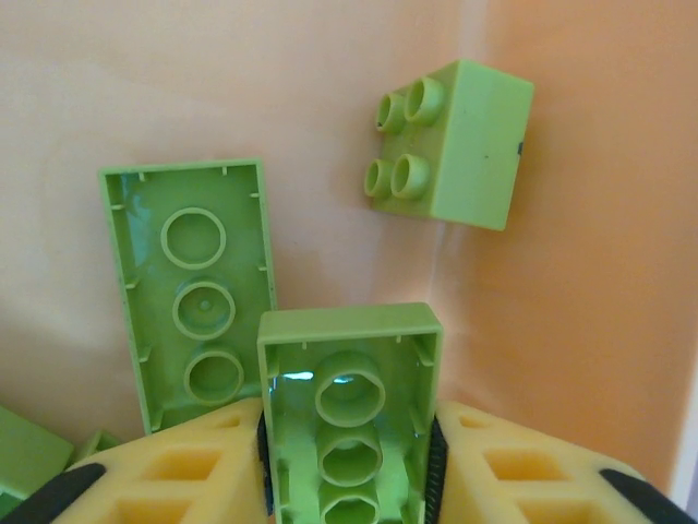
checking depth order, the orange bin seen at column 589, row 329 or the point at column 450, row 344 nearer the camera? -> The orange bin seen at column 589, row 329
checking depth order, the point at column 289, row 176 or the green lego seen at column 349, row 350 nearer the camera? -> The green lego seen at column 349, row 350
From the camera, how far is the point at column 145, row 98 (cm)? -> Approximately 9.4 cm
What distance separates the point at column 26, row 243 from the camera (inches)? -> Approximately 3.6 in
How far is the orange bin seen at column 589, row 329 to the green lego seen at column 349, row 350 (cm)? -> Approximately 5.0 cm
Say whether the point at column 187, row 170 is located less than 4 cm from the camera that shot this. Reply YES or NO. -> NO
